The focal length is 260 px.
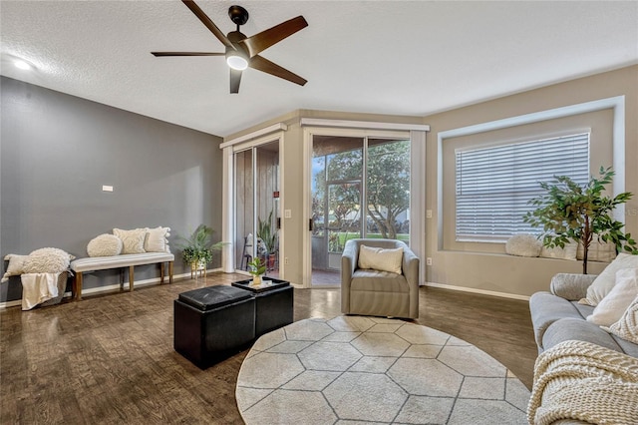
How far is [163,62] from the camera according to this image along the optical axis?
9.39ft

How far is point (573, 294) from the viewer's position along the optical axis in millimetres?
2051

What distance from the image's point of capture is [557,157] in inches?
143

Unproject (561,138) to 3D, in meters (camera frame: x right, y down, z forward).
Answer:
(3.32, -1.02, 3.60)

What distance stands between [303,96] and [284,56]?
922 millimetres

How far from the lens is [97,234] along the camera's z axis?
153 inches

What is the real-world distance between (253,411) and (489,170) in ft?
14.5

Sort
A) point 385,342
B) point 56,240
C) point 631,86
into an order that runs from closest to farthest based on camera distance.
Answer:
point 385,342 < point 631,86 < point 56,240

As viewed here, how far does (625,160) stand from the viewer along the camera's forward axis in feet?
9.75

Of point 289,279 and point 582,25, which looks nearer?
point 582,25

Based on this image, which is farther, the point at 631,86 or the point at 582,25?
the point at 631,86

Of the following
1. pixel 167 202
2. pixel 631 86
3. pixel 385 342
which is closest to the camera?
pixel 385 342

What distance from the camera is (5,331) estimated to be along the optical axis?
250 cm

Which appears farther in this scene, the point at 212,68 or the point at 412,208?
the point at 412,208

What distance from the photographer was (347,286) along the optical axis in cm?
284

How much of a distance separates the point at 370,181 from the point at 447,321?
234cm

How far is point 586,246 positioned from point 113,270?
610cm

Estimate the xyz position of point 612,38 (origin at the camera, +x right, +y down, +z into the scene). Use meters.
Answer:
(2.76, -1.63, 2.47)

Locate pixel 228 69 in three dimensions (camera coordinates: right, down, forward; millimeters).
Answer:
(-1043, -1654, 3037)

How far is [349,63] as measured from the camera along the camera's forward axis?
2.89 metres

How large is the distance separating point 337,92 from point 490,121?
7.36ft

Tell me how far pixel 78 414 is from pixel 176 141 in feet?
14.2

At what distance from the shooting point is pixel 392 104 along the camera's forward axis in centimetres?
391
